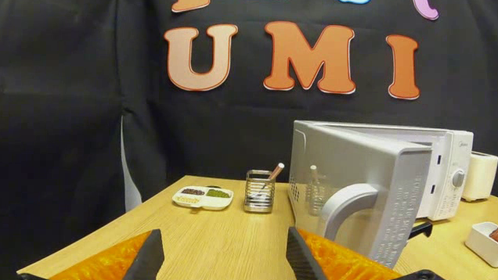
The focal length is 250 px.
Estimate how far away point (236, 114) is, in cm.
100.5
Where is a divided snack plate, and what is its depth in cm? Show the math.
Position in the image: (203, 198)
Edges: (172, 196), (232, 199)
Size in the image = √((232 − 172)² + (199 − 196)²) = 60 px
Physical size ≈ 17.1 cm
Depth = focal length × physical size ÷ size in the image = 250 × 17.1 ÷ 60 = 71.2 cm
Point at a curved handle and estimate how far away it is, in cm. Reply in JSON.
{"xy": [343, 209], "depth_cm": 13.7}
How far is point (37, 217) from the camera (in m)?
0.59
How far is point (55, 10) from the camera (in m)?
0.66
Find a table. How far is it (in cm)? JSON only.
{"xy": [221, 263], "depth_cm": 36.3}
